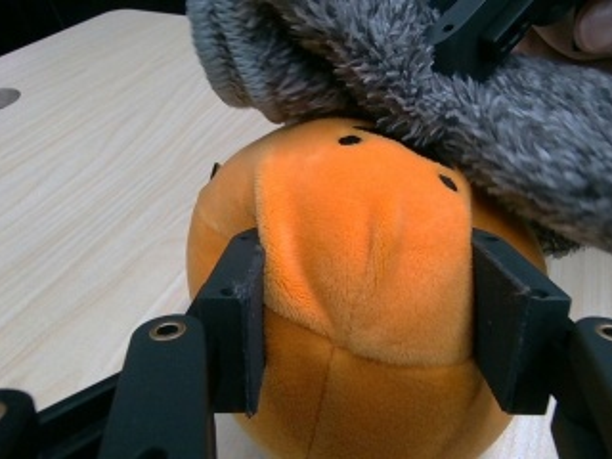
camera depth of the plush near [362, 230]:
8.3 cm
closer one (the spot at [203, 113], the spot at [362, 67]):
The spot at [362, 67]
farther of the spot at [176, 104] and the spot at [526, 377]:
The spot at [176, 104]
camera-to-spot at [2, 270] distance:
23.6 cm
